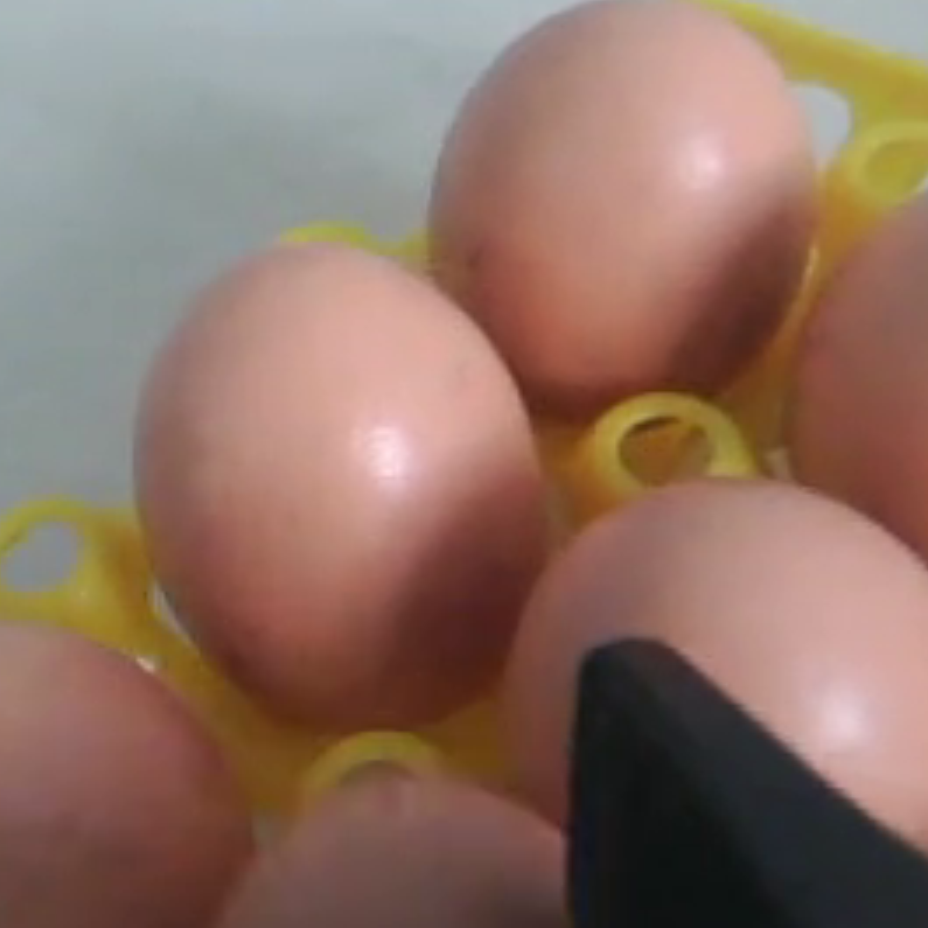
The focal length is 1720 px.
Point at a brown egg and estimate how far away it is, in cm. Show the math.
Position in the image: (344, 516)
Opposite edges: (343, 246), (343, 726)
Size in the image = 726 - 246 = 480 px
Physical size ≈ 4.8 cm
Distance from the camera = focal length · physical size / size in the image = 1720 · 4.8 / 480 = 17.2 cm
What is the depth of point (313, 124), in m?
0.29
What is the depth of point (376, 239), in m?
0.26
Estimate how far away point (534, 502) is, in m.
0.17
